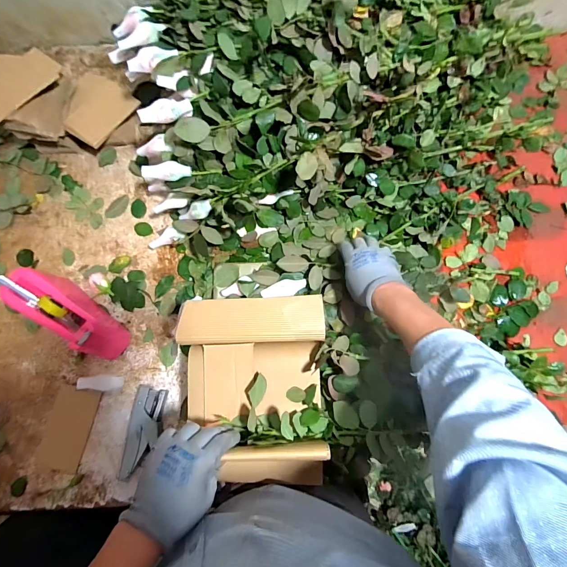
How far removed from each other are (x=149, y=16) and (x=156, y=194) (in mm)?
303

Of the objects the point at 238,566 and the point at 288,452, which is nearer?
the point at 238,566

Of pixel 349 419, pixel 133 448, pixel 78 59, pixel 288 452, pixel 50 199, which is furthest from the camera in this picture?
pixel 78 59

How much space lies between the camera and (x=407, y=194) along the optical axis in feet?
2.197

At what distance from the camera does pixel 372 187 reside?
65.0cm

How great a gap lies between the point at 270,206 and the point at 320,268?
171 millimetres

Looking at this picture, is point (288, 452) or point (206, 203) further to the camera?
point (206, 203)

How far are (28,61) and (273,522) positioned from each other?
0.880 meters

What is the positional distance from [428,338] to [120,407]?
0.527 m

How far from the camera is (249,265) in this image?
652 millimetres

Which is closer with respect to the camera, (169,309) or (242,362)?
(242,362)

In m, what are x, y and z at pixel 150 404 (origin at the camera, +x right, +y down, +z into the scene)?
(-0.235, 0.214, 0.586)

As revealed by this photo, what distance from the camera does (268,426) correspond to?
504 millimetres

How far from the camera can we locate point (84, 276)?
0.669 metres

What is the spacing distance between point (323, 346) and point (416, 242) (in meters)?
0.309

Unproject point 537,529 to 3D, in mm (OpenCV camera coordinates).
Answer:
(163, 158, 212)

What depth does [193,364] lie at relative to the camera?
52.4 centimetres

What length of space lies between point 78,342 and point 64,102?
1.583 ft

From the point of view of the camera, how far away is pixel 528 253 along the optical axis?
68.4cm

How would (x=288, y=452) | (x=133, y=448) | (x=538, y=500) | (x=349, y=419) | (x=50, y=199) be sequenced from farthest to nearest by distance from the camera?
1. (x=50, y=199)
2. (x=133, y=448)
3. (x=349, y=419)
4. (x=288, y=452)
5. (x=538, y=500)

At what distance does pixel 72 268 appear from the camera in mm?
670

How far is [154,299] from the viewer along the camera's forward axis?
652 millimetres

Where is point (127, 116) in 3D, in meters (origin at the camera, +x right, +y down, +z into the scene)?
(-0.327, -0.350, 0.707)
